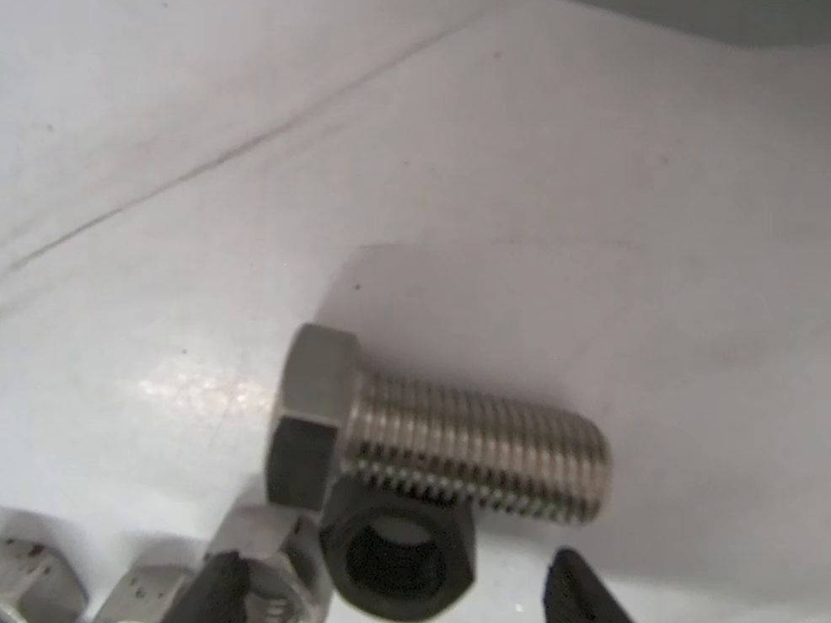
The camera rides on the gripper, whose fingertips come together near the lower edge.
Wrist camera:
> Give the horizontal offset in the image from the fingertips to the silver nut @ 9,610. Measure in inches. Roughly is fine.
3 in left, approximately.
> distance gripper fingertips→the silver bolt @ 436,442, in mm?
34 mm from the fingertips.
